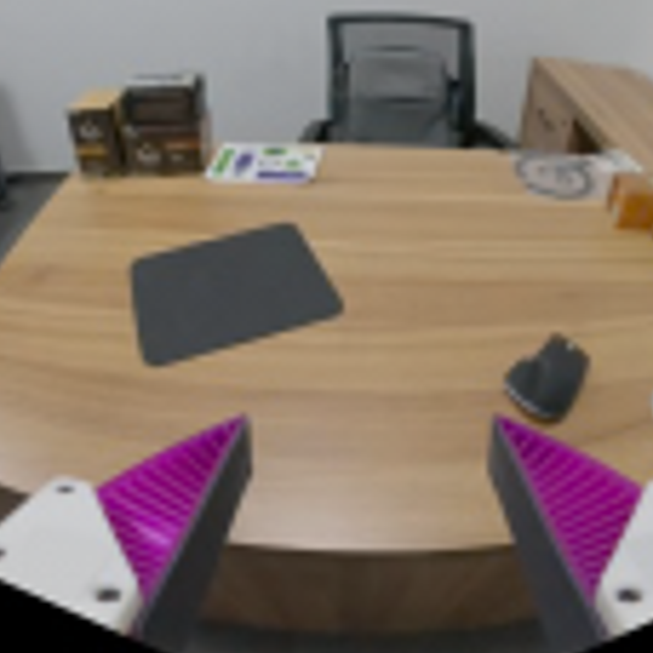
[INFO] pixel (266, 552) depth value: 438 mm
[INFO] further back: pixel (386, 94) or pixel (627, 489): Pixel (386, 94)
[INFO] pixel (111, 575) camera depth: 79 mm
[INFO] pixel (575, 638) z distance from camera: 72 mm
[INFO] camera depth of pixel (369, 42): 1241 mm
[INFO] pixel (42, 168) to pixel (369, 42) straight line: 1910 mm
